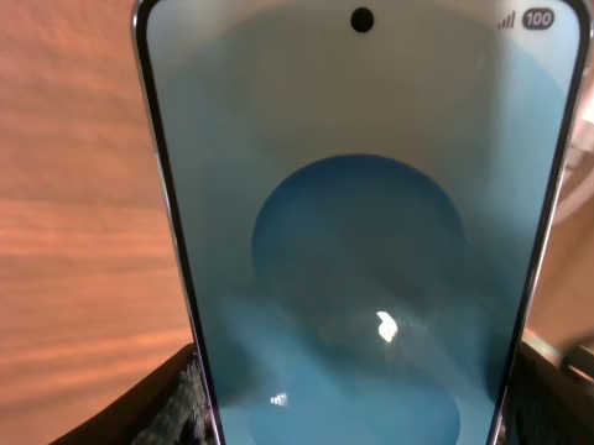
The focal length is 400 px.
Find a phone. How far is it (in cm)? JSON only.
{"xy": [361, 118], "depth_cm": 6.7}
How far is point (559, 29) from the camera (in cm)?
6.0
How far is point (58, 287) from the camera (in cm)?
20.6
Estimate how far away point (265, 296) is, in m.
0.08
